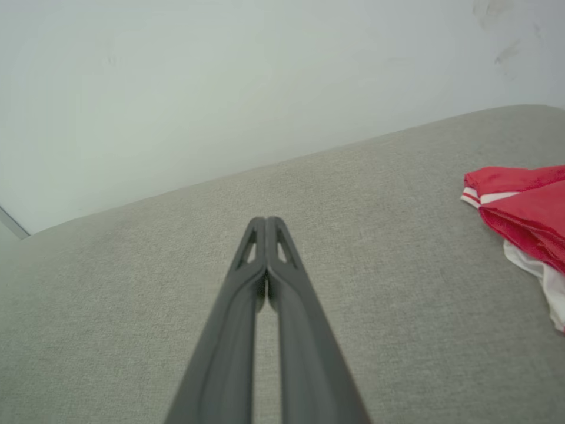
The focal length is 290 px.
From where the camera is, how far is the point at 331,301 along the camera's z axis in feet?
0.81

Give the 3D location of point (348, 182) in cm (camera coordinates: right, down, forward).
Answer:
(8.4, -3.9, 37.8)

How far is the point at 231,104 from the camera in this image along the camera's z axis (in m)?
0.62

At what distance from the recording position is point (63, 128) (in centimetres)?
68.1

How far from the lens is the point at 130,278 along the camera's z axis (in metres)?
0.34

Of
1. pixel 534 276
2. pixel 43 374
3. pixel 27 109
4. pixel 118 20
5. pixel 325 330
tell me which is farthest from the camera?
pixel 27 109

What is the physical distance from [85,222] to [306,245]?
0.50 m

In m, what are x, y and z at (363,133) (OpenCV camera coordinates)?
(0.180, -0.176, 0.652)

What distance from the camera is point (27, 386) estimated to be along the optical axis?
26.5 centimetres

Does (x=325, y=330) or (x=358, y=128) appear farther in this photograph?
(x=358, y=128)

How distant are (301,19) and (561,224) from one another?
20.25 inches

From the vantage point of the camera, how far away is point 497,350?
0.19 metres

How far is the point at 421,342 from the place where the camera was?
0.678ft

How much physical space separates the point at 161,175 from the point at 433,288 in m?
0.70

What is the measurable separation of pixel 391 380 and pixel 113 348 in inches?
9.86

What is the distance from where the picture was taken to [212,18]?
52.9 centimetres

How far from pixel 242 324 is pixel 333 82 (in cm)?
61.1

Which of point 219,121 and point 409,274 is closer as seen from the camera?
point 409,274

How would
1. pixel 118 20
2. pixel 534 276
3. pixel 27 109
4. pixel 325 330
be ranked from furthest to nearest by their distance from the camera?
pixel 27 109
pixel 118 20
pixel 534 276
pixel 325 330

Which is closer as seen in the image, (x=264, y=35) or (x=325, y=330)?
(x=325, y=330)

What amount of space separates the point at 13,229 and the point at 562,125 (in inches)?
54.73

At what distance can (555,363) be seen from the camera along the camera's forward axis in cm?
17.8

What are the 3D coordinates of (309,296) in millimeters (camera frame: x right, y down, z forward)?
(7, 21, 73)
